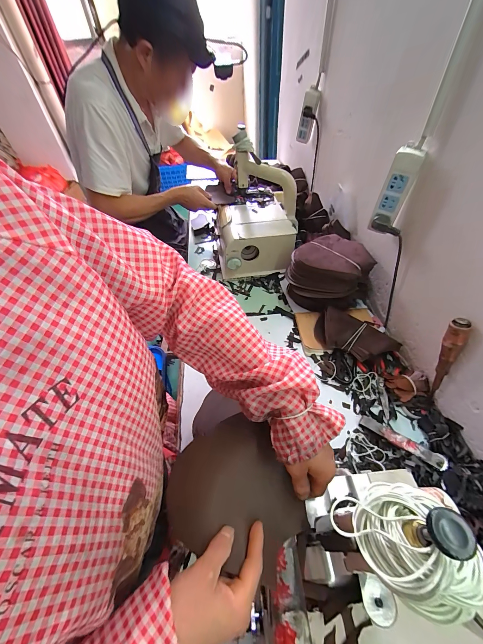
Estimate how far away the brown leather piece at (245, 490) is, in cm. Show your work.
Edge pixels: (237, 414), (236, 575)
Physical span ≈ 20.3 cm
Span in pixels = √((237 - 236)² + (575 - 414)²) = 161 px
Focal length ≈ 260 px
Depth = focal length × physical span / span in pixels = 260 × 20.3 / 161 = 32.8 cm
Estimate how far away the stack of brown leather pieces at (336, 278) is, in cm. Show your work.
Edge pixels: (286, 270), (371, 270)
Physical span ≈ 24.5 cm
Span in pixels = 371 - 286 = 85 px
Depth = focal length × physical span / span in pixels = 260 × 24.5 / 85 = 74.9 cm
